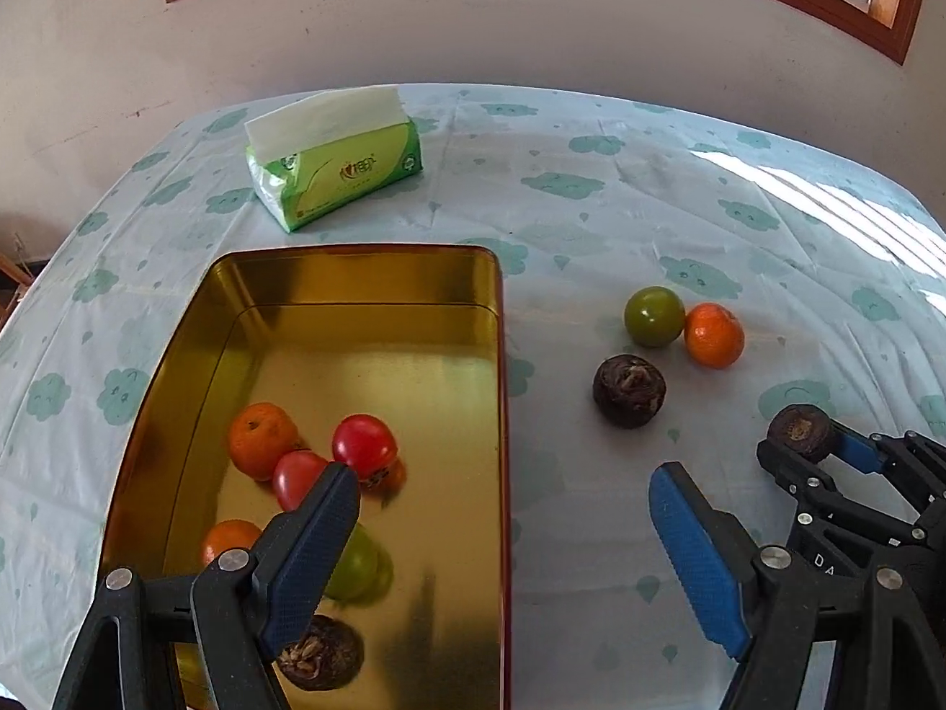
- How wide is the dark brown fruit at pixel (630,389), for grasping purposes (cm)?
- About 3.9cm.
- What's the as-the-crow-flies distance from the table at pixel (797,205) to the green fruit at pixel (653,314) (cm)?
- About 32.2cm.
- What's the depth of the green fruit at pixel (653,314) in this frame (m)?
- About 0.242m.
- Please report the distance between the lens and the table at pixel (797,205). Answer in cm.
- About 40.0cm.
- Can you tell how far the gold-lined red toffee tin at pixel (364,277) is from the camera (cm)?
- About 25.0cm.
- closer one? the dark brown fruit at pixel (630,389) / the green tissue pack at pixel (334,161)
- The dark brown fruit.
